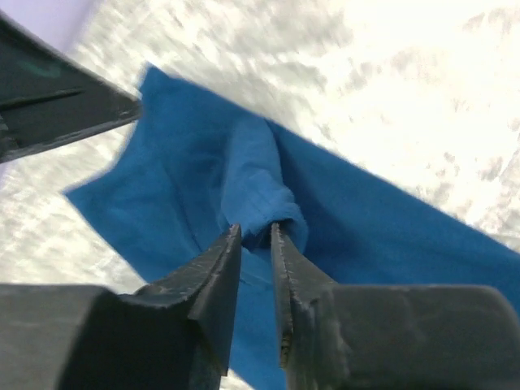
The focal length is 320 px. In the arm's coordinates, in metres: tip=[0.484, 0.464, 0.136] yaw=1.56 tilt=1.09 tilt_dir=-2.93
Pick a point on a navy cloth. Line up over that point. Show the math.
Navy cloth: at (205, 166)
Going straight down, the gripper lands at: (316, 238)
Offset right in the image ≈ -0.103 m
Offset up in the image ≈ 0.068 m
Image right, in the arm's axes = (cos(yaw), sin(yaw)) = (cos(1.56), sin(1.56)) = (0.011, 1.000)
Image up, in the arm's axes = (-sin(yaw), cos(yaw)) = (-1.000, 0.011)
Move = offset right × image right + offset up × image up = -0.103 × (0.011, 1.000) + 0.068 × (-1.000, 0.011) = (-0.069, -0.102) m
Goal = tip + move = (0.484, 0.464) + (-0.069, -0.102) = (0.415, 0.362) m
Distance to move = √((-0.069)² + (-0.102)²) = 0.123 m
Lined up to begin with (within 0.02 m)? 0.123 ≥ 0.02, so no
